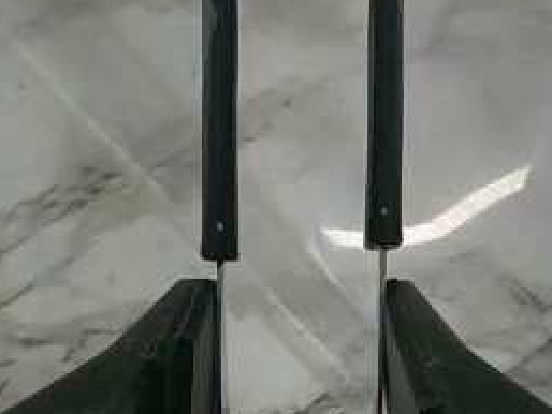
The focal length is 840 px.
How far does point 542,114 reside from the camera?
250mm

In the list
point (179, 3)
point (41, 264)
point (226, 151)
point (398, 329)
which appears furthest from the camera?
point (41, 264)

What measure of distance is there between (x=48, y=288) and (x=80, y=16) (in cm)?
8.3

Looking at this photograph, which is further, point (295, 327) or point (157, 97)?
point (295, 327)

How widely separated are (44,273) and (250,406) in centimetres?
7.9

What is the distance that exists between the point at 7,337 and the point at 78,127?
0.071m

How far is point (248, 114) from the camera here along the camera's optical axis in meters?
0.247

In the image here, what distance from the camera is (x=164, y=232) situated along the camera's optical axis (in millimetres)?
258

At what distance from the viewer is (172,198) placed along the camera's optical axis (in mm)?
254

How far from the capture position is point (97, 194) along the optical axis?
253 millimetres

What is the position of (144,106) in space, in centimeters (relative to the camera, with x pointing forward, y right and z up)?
(24.5, -3.7, 2.9)

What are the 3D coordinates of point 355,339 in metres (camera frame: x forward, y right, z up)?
(0.272, 0.026, -0.043)

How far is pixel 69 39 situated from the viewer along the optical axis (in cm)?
23.8

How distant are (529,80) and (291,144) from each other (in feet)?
0.242

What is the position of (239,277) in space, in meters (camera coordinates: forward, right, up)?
(0.263, -0.011, -0.022)

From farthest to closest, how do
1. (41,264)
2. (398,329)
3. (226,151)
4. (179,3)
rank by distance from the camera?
(41,264) → (179,3) → (226,151) → (398,329)

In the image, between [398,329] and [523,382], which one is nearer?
[398,329]

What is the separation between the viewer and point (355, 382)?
0.909 ft

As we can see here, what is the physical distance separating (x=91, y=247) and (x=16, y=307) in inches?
1.21

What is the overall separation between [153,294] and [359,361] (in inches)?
2.75

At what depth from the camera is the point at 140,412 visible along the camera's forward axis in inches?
3.58

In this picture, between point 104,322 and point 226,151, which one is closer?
point 226,151

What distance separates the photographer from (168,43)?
0.240 metres
